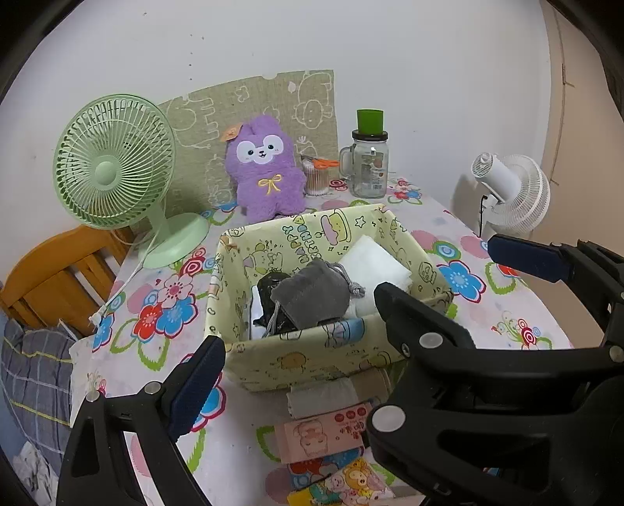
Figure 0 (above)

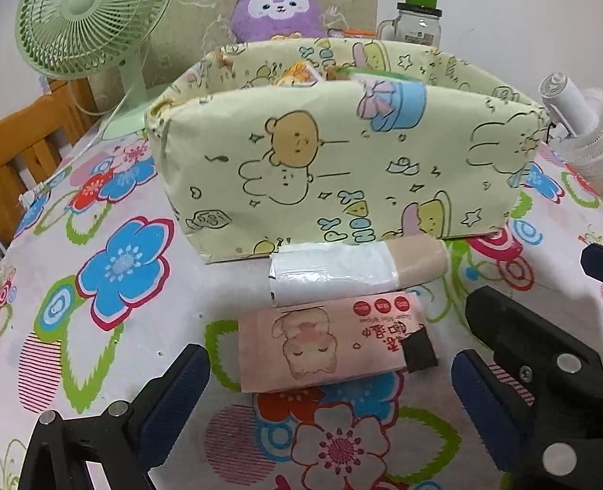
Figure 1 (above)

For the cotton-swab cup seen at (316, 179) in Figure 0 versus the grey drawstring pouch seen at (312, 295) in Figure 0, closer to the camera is the grey drawstring pouch.
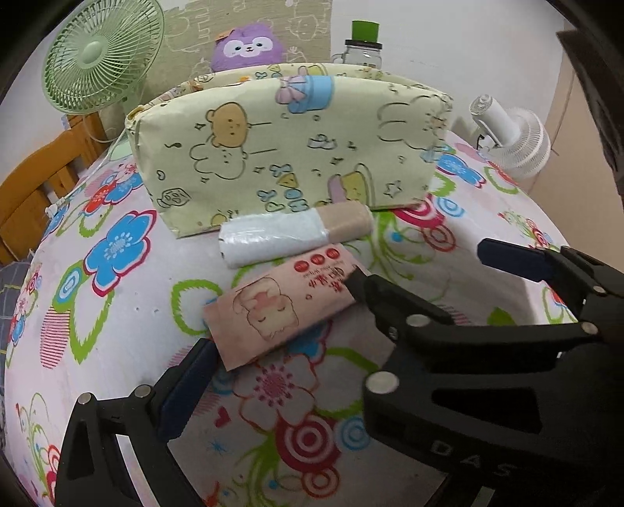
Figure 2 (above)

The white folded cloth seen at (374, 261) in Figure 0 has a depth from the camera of 0.240 m.
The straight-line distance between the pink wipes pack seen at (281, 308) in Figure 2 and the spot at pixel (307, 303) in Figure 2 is 0.013 m.
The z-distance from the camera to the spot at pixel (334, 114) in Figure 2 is 0.104 m.
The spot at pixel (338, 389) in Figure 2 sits 0.104 m from the camera.
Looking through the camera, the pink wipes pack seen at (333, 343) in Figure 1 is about 0.124 m away.
